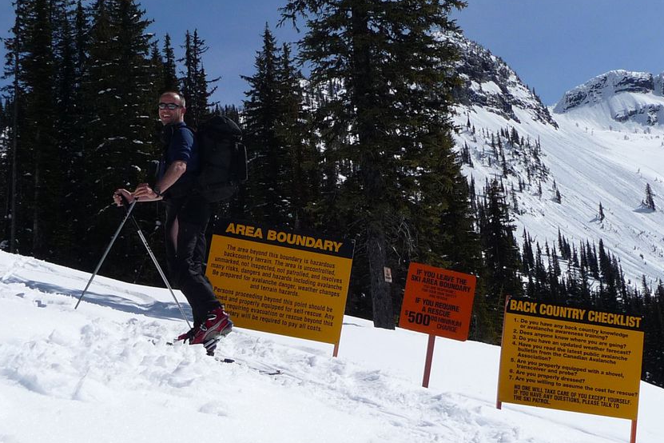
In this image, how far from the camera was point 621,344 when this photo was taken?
263 inches

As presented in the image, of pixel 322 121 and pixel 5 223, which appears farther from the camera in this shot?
pixel 5 223

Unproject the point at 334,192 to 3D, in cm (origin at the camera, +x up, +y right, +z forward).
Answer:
(79, 6, 1470)

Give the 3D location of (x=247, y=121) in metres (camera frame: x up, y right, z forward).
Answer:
(5.22, -4.45, 28.48)

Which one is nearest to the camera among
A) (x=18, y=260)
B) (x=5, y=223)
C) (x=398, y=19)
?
(x=18, y=260)

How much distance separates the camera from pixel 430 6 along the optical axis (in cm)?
1434

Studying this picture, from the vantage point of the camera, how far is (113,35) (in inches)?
1054

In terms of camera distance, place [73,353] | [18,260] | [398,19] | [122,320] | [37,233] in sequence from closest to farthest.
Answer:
[73,353]
[122,320]
[18,260]
[398,19]
[37,233]

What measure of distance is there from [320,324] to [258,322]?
0.84 m

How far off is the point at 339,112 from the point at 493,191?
27661 millimetres

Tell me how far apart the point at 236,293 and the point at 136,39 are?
24.4m

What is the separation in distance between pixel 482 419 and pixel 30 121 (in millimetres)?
32543

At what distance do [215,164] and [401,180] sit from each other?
9625 millimetres

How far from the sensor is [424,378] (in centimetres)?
657

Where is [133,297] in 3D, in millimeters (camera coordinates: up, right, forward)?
(-1387, -3613, 9804)

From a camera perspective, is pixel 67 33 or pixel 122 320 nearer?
pixel 122 320

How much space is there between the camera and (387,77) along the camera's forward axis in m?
14.3

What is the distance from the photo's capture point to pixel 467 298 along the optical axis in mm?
7123

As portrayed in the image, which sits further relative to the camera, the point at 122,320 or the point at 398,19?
the point at 398,19

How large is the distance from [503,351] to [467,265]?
88.8 feet

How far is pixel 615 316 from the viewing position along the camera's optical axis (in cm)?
679

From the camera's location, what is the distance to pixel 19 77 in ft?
107

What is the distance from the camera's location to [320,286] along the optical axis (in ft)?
24.2
